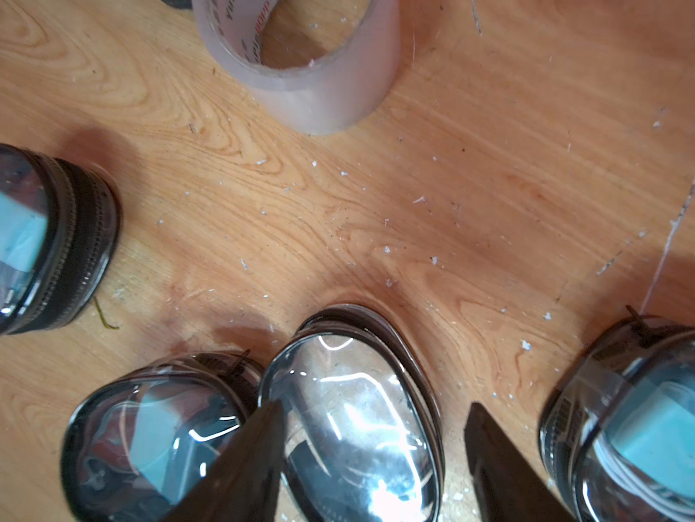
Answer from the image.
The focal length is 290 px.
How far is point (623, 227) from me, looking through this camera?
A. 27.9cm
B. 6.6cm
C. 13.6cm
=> C
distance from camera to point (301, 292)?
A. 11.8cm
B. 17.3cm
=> B
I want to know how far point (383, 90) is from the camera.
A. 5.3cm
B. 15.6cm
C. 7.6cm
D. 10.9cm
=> B
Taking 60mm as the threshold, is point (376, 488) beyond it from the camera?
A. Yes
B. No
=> A
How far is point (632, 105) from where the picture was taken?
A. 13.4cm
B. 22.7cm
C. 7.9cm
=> A
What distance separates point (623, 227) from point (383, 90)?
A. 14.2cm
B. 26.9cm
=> A
